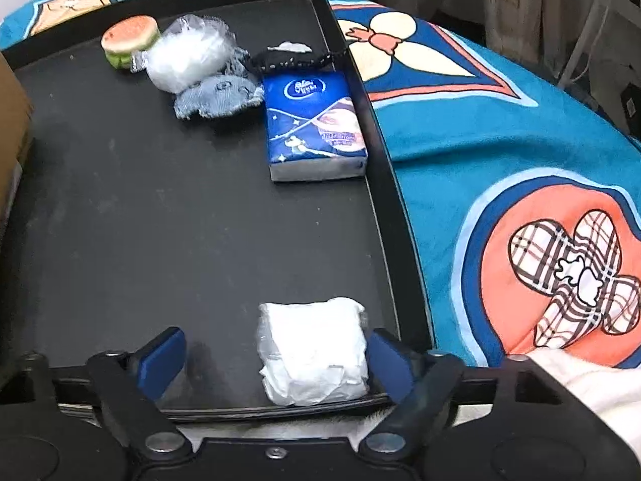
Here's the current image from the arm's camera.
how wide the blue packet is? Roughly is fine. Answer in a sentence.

The physical width of the blue packet comes out to 5 centimetres.

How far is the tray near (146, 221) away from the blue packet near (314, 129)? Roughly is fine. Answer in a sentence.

The distance from the tray near (146, 221) to the blue packet near (314, 129) is 10 centimetres.

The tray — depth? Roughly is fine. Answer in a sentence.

From the viewpoint of this photo, the tray is 20 centimetres away.

